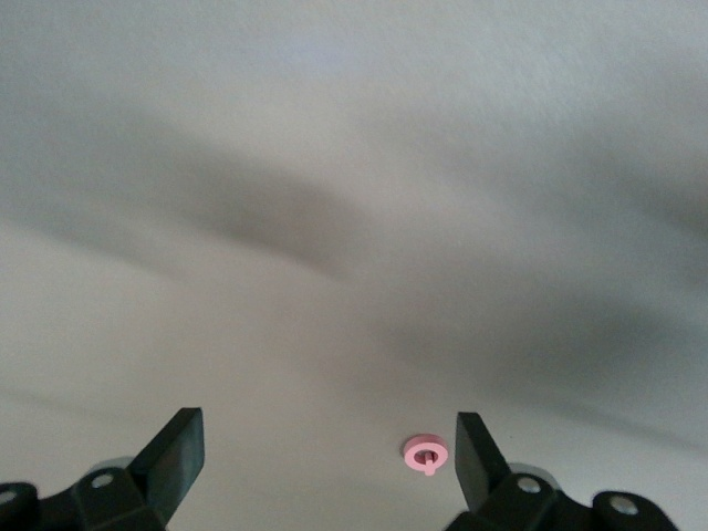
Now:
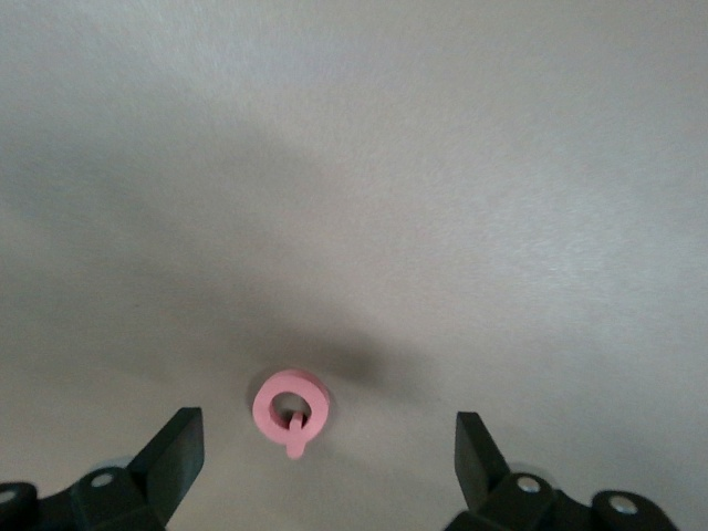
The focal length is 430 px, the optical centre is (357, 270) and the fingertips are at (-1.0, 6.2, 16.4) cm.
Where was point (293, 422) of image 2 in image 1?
[428, 461]
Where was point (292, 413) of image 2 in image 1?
[425, 455]
